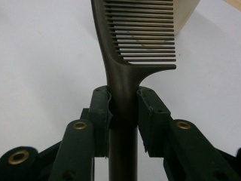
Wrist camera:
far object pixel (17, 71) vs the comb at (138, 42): Pixel (17, 71).
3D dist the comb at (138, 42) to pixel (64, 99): 15.6 cm.
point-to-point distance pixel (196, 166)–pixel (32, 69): 23.2 cm.
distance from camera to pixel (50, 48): 23.6 cm.
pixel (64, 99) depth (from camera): 20.9 cm.
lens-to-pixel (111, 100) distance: 8.0 cm.
